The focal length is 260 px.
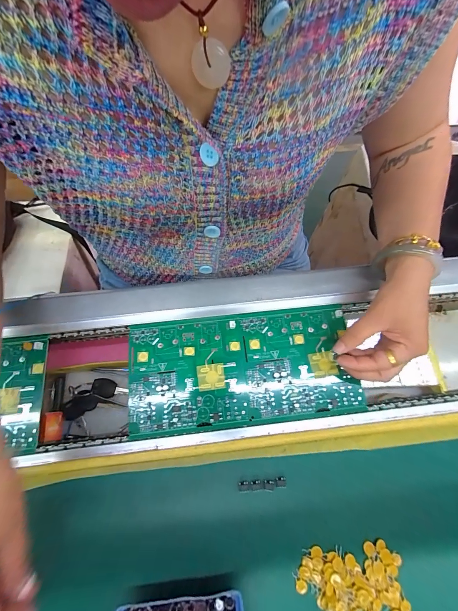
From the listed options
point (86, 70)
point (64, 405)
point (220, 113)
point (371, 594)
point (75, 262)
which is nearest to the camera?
point (86, 70)

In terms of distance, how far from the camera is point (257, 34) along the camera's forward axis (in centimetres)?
16.2

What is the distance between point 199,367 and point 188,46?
271mm

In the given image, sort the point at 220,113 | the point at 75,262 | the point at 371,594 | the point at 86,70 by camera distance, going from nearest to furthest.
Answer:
1. the point at 86,70
2. the point at 220,113
3. the point at 371,594
4. the point at 75,262

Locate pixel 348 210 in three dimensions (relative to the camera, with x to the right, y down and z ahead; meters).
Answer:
(0.362, -0.288, 0.783)

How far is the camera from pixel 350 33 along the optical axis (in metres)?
0.17

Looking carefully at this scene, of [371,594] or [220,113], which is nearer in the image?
[220,113]

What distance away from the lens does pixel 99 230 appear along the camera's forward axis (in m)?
0.28

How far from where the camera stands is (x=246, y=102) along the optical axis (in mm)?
193

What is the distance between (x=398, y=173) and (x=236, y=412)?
0.34m

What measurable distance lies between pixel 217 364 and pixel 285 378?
0.260ft

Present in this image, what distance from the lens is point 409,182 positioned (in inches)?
11.78

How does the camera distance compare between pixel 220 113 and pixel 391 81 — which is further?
pixel 391 81

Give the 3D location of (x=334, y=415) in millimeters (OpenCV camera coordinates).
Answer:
(115, 120, 281)

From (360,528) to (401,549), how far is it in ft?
0.12

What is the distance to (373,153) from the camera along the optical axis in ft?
1.15

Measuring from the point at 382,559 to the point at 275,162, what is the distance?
0.36m

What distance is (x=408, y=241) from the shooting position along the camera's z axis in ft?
0.87

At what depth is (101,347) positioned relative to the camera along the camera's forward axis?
41.1cm

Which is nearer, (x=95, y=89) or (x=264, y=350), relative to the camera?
(x=95, y=89)

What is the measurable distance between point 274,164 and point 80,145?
147mm

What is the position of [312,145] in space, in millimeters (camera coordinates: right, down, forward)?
(70, -134, 217)

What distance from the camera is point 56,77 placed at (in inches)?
6.13
